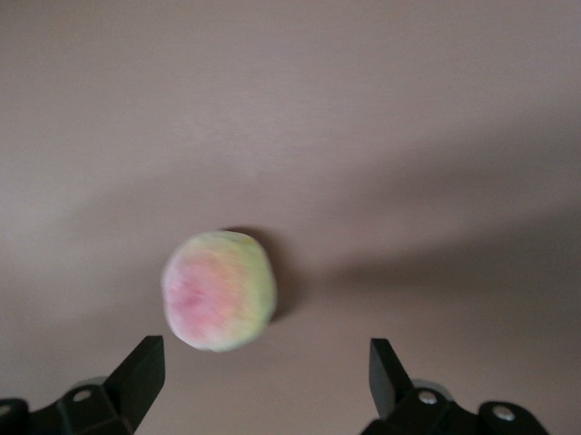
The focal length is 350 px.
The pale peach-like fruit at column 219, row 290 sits 0.21 m from the camera.
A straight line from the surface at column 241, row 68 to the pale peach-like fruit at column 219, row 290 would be 0.15 m long.
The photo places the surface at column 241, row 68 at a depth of 0.25 m.
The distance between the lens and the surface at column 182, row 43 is 0.25 m.
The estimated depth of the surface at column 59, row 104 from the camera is 0.28 m.
